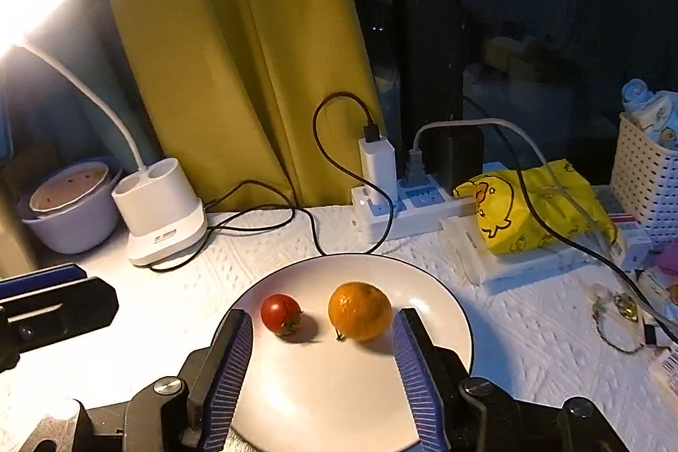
Prompt: If this photo were printed on thin paper and viewed through the back against a light, would the small orange at [360, 311] appear to the right or left of the lit desk lamp?
Response: left

Prompt: With the camera turned upside down around its lens axis, which side of the lit desk lamp would the red cherry tomato at [281, 314] be on, right or left?
Response: left

Prompt: If the photo were a map with north at the top, would the red cherry tomato at [281, 314] be south of the power strip?
Response: yes

Prompt: Is the sign of range_to(the lit desk lamp) minus range_to(the red cherry tomato at [281, 314]) negative or positive?
Response: positive

Prompt: If a detector's box for the power strip landed squarely on the red cherry tomato at [281, 314], is the box displaced to the right or left of where it belongs?
Response: left

